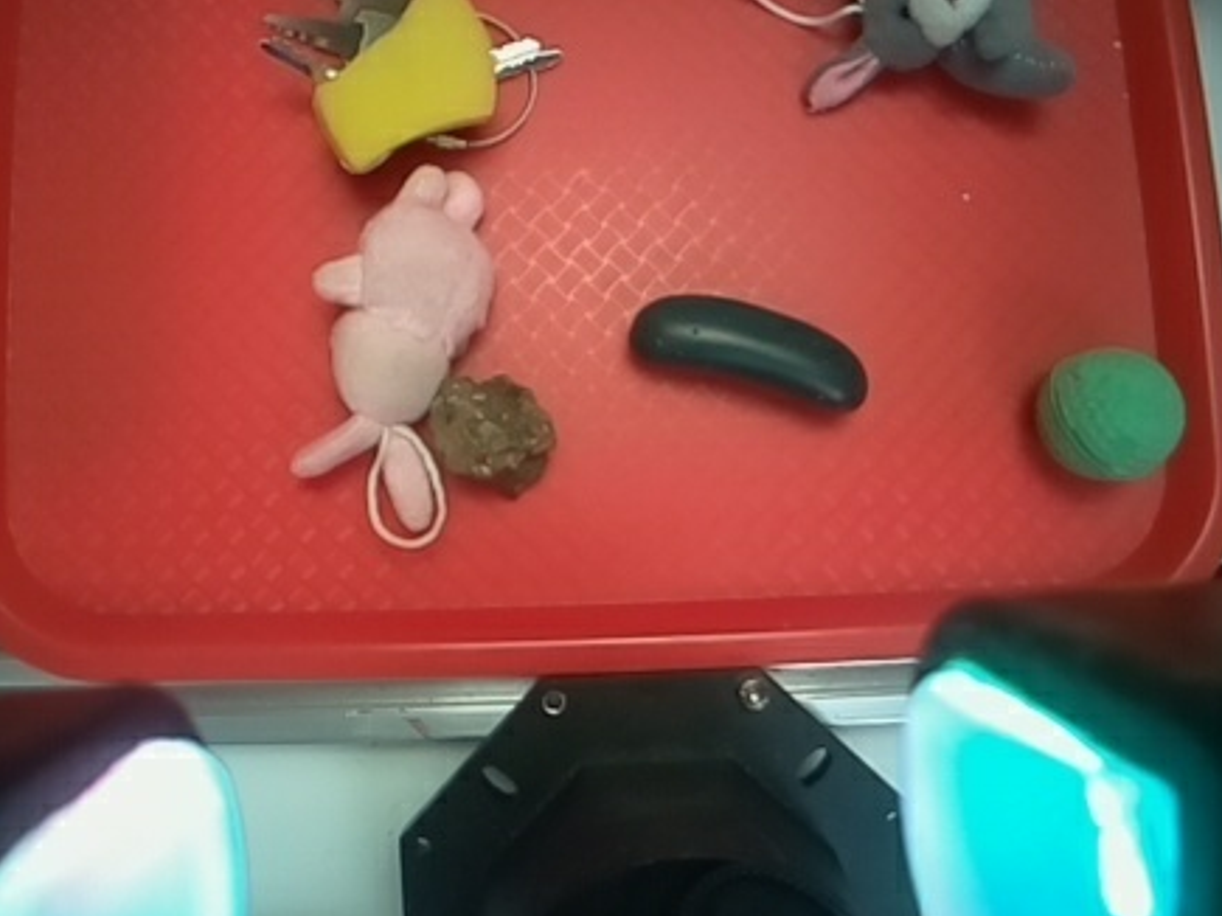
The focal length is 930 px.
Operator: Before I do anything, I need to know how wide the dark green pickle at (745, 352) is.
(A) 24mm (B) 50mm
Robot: (A)
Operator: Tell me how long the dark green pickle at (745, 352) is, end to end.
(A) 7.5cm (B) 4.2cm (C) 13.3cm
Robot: (A)
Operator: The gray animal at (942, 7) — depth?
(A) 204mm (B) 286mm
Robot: (B)
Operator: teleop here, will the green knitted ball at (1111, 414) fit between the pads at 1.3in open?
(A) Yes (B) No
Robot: (B)
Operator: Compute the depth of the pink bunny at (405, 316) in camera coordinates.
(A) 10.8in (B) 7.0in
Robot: (A)
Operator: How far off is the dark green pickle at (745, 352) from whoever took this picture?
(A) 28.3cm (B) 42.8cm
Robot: (A)
